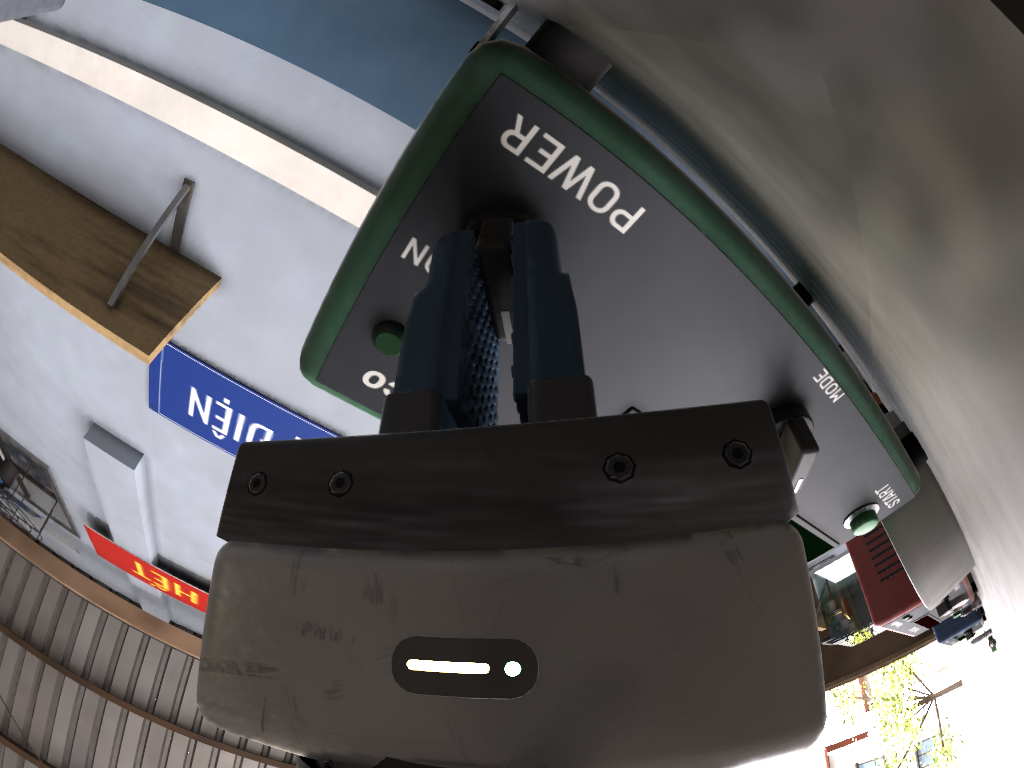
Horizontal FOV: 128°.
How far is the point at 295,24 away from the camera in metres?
0.451

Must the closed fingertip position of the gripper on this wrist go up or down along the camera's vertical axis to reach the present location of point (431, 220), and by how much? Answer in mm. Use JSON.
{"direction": "up", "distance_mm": 20}

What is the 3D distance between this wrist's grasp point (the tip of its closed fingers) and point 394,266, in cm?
4.1

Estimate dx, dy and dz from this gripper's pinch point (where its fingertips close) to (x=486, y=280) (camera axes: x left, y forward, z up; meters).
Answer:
(0.005, -0.013, -0.004)

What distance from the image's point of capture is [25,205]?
0.471 meters

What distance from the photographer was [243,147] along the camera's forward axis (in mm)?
548

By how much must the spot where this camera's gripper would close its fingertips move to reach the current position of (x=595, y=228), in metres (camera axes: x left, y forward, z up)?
(-0.027, 0.005, 0.017)

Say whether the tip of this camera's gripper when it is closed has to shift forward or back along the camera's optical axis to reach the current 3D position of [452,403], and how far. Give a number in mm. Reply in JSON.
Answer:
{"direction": "back", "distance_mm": 43}

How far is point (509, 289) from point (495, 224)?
0.062 feet

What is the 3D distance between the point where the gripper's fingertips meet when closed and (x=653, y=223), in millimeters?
49

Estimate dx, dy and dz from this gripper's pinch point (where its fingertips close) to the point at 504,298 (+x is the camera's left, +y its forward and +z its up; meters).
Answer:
(0.000, -0.010, -0.008)

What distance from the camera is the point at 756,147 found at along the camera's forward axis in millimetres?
64

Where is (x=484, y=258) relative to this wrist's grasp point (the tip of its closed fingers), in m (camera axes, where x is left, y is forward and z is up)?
(0.005, -0.017, 0.001)

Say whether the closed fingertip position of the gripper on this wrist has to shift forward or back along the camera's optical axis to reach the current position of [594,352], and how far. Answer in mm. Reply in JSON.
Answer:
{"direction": "forward", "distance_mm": 36}

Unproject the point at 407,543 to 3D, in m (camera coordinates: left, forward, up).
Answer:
(0.015, 0.062, -0.023)

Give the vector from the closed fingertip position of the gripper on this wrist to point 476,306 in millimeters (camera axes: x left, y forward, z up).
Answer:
(7, -20, -12)

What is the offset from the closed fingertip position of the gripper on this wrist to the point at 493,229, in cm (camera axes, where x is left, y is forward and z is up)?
(0.3, -1.3, 1.0)

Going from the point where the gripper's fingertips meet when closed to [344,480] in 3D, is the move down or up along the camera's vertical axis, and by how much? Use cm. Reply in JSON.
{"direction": "down", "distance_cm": 4.6}
